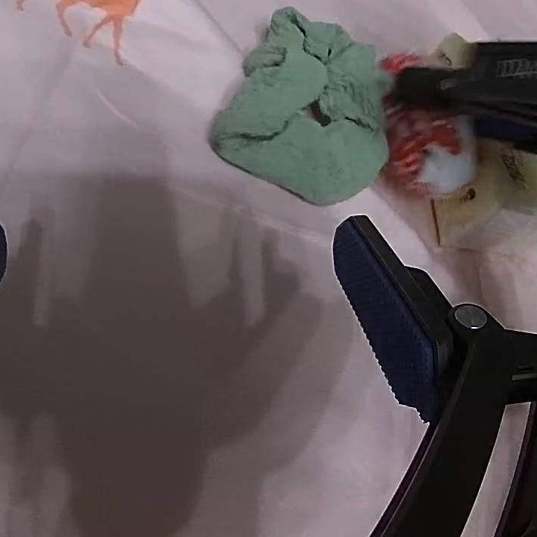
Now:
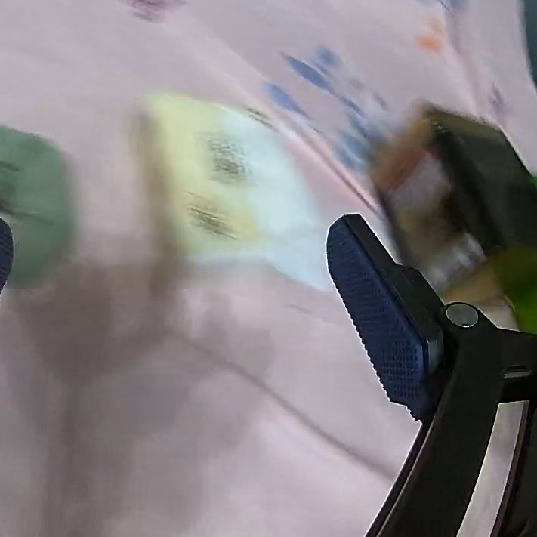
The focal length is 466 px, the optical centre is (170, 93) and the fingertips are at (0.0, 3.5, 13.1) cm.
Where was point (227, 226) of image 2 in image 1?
[520, 174]
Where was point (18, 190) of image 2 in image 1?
[331, 89]
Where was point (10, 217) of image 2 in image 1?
[322, 119]
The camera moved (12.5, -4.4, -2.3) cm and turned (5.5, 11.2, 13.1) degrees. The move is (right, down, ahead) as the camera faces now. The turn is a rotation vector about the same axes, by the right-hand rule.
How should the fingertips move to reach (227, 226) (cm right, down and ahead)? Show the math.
Match in image 1: (520, 174)
Lens distortion: too large to triangulate
Estimated depth ≈ 24.0 cm
Right of the camera ≈ 3.0 cm
Down from the camera ≈ 7.1 cm
From the fingertips = (right, down, depth) - fingertips = (3.0, 7.1, 24.0) - (0.0, 3.5, 13.1) = (3.0, 3.6, 10.9) cm
Between the fingers? no
